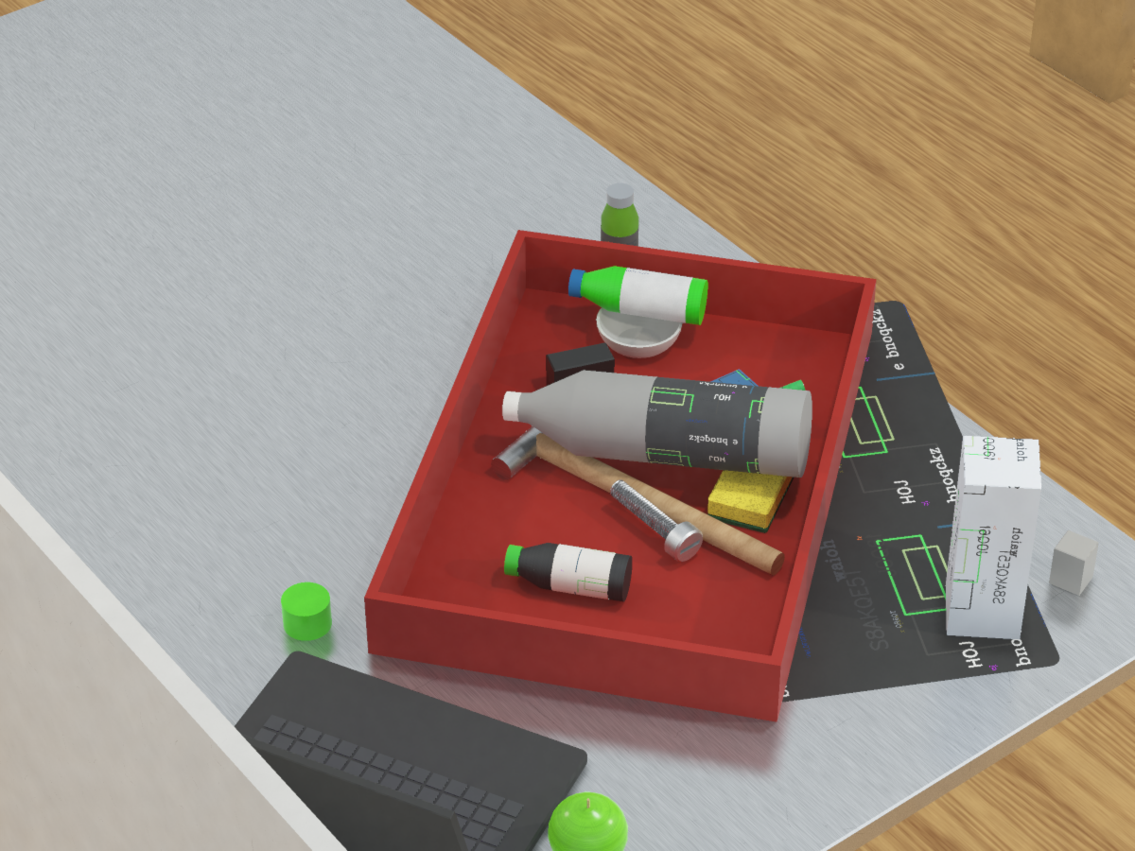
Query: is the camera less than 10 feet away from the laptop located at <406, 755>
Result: Yes
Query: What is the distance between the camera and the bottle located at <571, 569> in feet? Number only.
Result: 8.8
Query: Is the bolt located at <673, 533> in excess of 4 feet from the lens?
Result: Yes
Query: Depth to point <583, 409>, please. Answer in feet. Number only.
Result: 9.1
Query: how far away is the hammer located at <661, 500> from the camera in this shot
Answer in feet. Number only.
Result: 9.1
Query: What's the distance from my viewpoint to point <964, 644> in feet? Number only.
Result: 8.7
